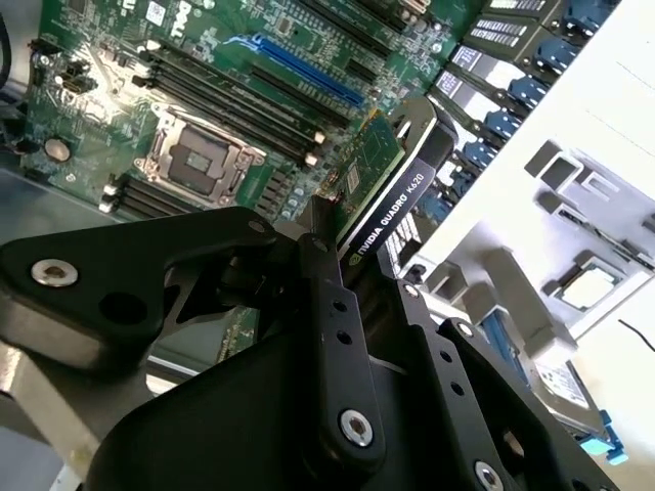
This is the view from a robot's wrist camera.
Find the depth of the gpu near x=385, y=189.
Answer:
Approx. 120 mm.
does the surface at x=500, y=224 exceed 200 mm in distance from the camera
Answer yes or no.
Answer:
Yes.
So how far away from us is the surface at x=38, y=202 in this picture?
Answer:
Approx. 356 mm.
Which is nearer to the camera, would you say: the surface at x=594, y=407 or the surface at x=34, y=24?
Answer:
The surface at x=34, y=24.
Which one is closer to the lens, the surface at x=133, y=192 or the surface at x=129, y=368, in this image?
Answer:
The surface at x=129, y=368.
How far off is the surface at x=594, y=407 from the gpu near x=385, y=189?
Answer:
Approx. 397 mm.
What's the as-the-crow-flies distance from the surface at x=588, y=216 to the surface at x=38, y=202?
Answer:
Approx. 521 mm.
